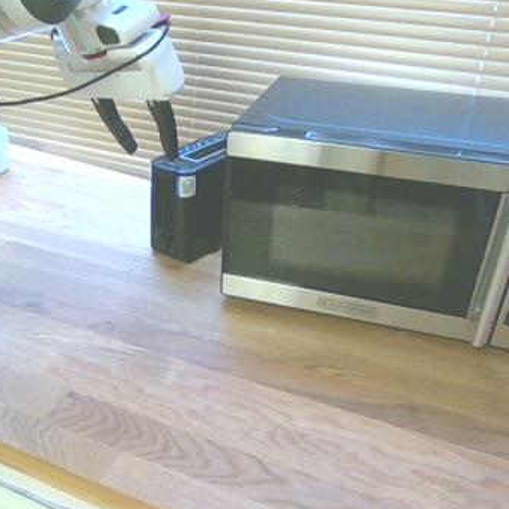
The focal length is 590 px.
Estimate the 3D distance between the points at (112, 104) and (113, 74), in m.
0.08
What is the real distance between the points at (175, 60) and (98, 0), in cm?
10.7
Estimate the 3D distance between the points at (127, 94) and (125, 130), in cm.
9.5
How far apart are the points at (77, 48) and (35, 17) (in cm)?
11.9
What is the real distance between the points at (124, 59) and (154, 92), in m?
0.05
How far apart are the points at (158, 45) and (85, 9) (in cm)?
9.0
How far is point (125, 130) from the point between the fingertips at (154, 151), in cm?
5.1
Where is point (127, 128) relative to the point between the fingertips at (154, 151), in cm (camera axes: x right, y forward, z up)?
-3.9, 0.7, 3.3
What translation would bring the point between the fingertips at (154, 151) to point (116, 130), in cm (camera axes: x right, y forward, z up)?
-5.3, 0.2, 3.0
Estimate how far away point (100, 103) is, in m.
0.81
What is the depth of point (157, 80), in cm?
68.7
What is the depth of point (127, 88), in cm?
73.8
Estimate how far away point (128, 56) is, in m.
0.69
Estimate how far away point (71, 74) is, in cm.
79.4
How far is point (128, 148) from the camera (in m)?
0.85
